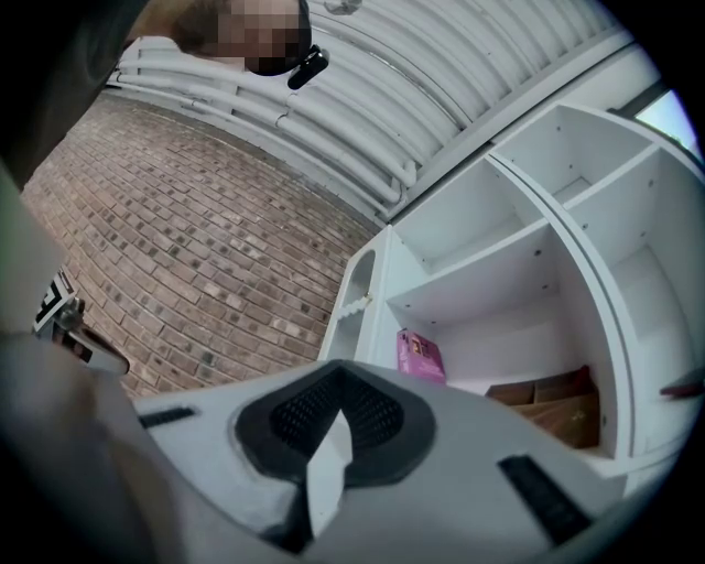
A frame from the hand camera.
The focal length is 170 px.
point (365, 163) range from camera: 1170 millimeters
point (359, 145) observed depth: 851 millimeters
closer: point (243, 368) or point (267, 253): point (243, 368)
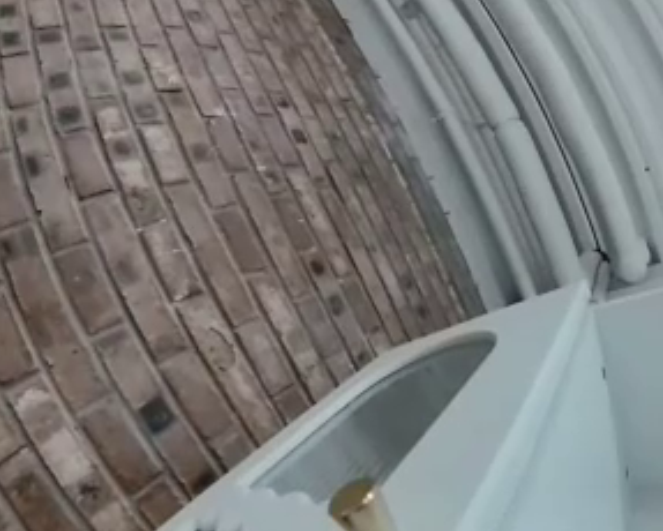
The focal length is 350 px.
point (276, 338) range from camera: 549 millimeters
point (354, 359) observed depth: 623 millimeters
closer: point (530, 165) or point (204, 273): point (204, 273)
